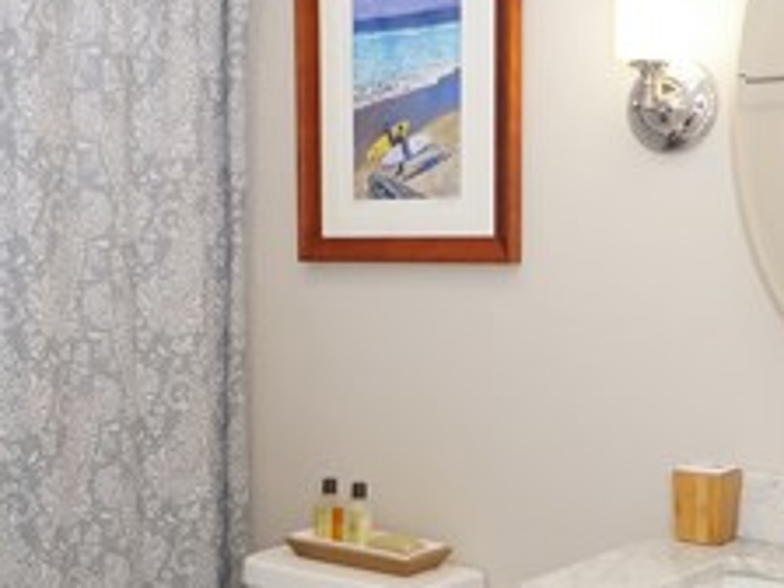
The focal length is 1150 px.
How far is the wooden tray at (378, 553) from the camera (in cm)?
207.2
